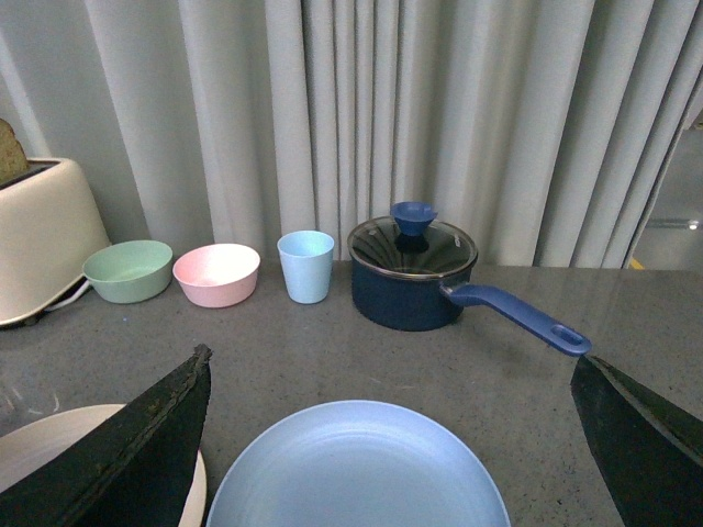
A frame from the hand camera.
What distance separates the spot at (348, 385) from the camera in metres? 0.476
What's the camera depth reading for the spot at (315, 474) in metres? 0.374
distance from camera to the spot at (248, 210) in metres? 0.684
Estimate the real-world distance between the spot at (227, 463) and the spot at (636, 94). Use metres. 0.650
Out of the spot at (636, 94) and the spot at (249, 439), which one is the farther away? spot at (636, 94)
what depth is the spot at (227, 463) at
Use metres. 0.392
How far does the spot at (269, 259) lie from the point of view of this shot in metres? 0.724
